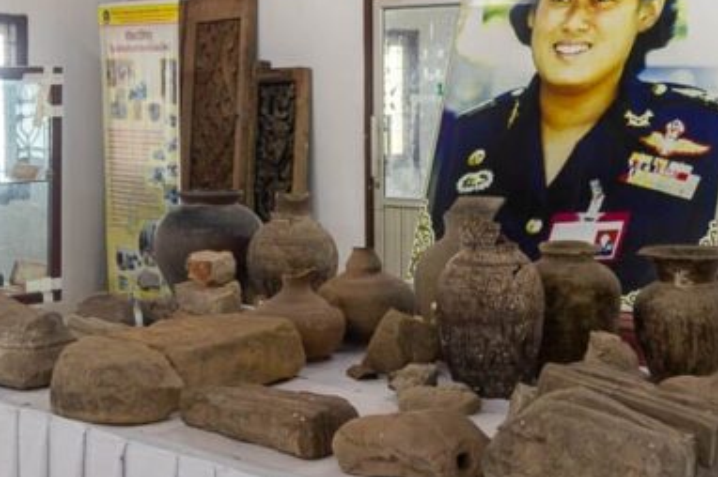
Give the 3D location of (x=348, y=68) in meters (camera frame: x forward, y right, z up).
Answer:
(7.97, -0.07, 1.07)

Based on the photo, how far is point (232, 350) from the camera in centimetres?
311

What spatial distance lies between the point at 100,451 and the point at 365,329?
3.44 ft

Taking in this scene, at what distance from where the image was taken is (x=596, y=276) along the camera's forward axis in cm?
317

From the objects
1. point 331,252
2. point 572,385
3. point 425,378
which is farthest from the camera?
point 331,252

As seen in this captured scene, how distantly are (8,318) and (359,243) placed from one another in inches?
188

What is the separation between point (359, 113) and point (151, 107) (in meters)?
1.56

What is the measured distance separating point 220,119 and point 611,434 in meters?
6.30

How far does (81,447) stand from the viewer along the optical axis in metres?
2.86

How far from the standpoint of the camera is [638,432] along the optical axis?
2.13 meters

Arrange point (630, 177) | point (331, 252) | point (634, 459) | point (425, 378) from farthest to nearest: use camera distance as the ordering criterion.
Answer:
1. point (630, 177)
2. point (331, 252)
3. point (425, 378)
4. point (634, 459)

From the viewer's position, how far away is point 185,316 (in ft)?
11.6

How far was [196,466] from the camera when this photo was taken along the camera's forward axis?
264 cm

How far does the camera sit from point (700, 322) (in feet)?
9.50

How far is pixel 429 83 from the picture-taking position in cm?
760

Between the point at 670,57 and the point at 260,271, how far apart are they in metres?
2.25

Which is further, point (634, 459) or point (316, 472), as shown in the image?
point (316, 472)

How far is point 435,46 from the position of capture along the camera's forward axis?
7506 mm

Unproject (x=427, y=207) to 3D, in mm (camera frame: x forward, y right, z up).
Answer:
(5772, 313, 142)

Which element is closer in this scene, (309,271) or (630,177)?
(309,271)

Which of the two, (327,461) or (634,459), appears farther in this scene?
(327,461)

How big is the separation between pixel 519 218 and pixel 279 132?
299 centimetres

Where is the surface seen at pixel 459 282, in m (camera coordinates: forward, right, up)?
(3.01, 0.24, -0.10)
